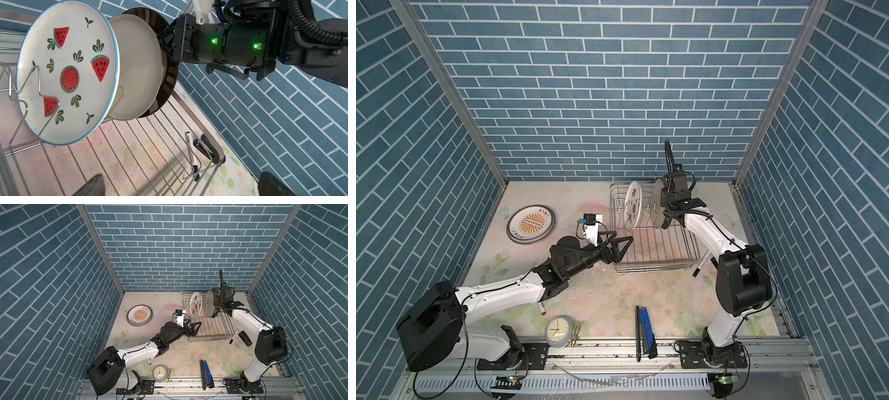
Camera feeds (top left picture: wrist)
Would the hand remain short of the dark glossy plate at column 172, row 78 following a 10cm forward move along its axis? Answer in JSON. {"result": true}
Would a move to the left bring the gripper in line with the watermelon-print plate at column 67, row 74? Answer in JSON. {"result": true}
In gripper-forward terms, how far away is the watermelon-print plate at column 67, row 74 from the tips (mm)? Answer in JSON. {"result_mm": 178}
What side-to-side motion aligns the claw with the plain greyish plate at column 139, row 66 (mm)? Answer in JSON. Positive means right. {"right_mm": -78}
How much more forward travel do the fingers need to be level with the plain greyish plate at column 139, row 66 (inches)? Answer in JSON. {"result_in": 9.3}
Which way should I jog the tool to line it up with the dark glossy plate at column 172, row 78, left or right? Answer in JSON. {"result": "left"}
